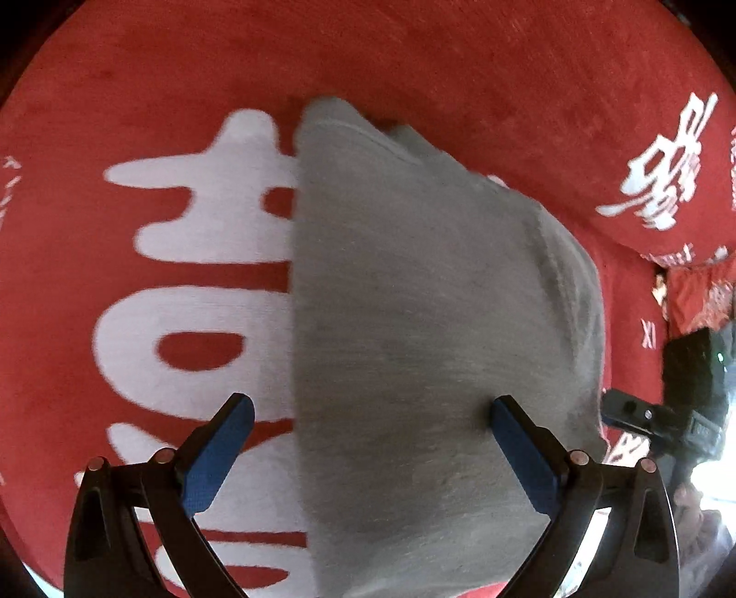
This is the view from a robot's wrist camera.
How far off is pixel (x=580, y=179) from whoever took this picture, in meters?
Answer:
I'd estimate 0.151 m.
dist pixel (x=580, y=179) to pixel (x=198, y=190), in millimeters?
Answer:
Around 249 mm, point to point.
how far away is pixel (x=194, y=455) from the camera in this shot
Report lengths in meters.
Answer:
Roughly 0.065 m.
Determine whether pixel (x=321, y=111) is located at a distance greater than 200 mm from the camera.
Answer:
No.
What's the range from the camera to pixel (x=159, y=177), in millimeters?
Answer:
Roughly 112 mm from the viewpoint.
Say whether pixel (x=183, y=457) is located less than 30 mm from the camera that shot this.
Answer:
No.
